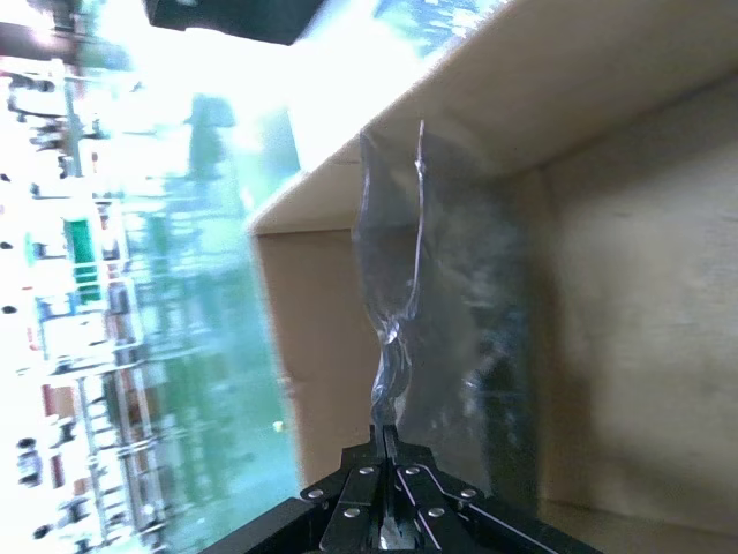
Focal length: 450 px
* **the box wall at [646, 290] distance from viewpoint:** 0.251 meters
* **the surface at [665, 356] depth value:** 0.247 meters
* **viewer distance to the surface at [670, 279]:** 0.241 meters
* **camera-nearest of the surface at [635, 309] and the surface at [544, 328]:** the surface at [635, 309]
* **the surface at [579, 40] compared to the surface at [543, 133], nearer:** the surface at [579, 40]
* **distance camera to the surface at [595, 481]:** 0.286 meters
